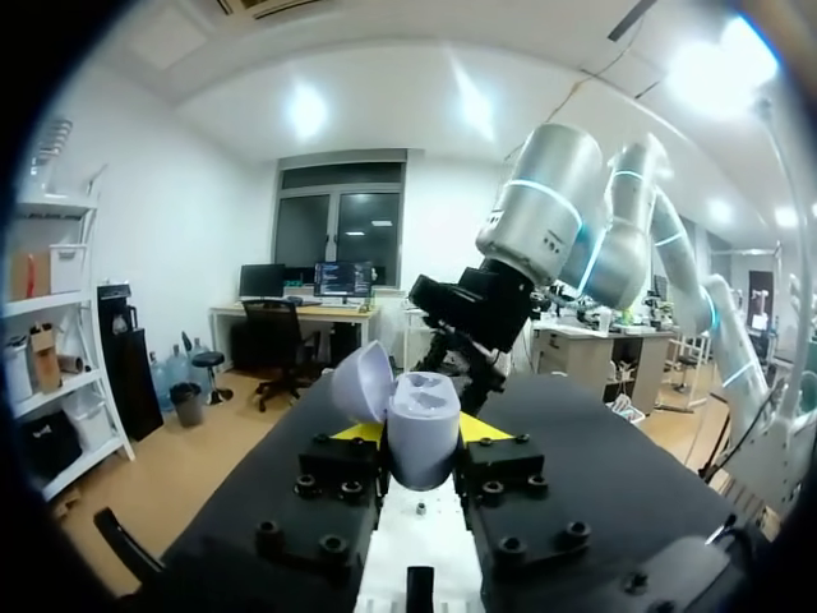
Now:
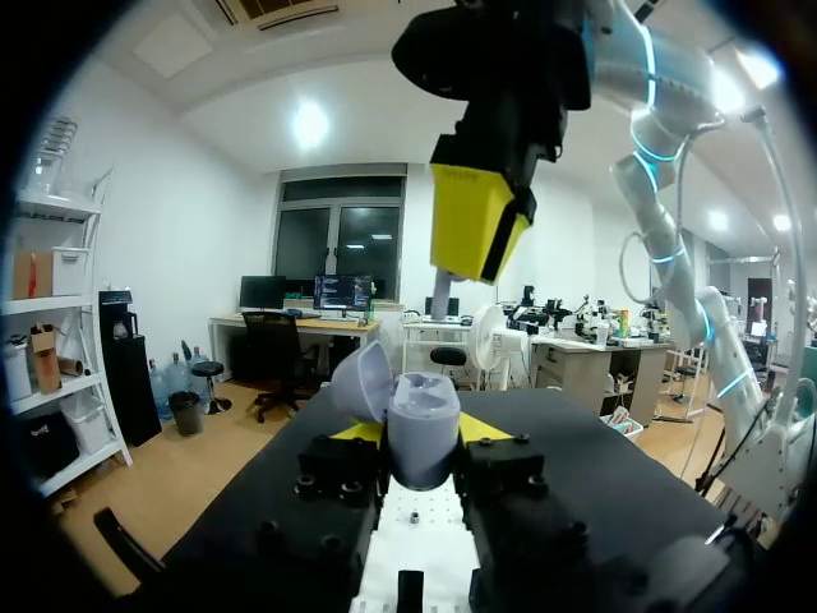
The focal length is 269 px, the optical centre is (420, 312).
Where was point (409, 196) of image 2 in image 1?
[409, 181]
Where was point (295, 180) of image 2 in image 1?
[294, 168]
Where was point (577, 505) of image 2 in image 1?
[587, 493]
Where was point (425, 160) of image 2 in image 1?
[425, 145]
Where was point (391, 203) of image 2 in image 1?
[391, 189]
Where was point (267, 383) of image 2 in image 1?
[268, 372]
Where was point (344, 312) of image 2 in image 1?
[344, 298]
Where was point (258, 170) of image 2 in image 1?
[256, 159]
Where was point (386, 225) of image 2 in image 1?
[386, 211]
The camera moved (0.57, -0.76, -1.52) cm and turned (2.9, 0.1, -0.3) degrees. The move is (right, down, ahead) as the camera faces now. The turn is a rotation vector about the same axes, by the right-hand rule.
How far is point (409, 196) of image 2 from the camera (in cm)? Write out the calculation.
Match in image 1: (409, 181)
Lens distortion: too large to triangulate
Depth by eye ≈ 282.5 cm
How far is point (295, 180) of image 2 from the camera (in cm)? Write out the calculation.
Match in image 1: (294, 168)
Lens distortion: too large to triangulate
Depth by eye ≈ 289.7 cm
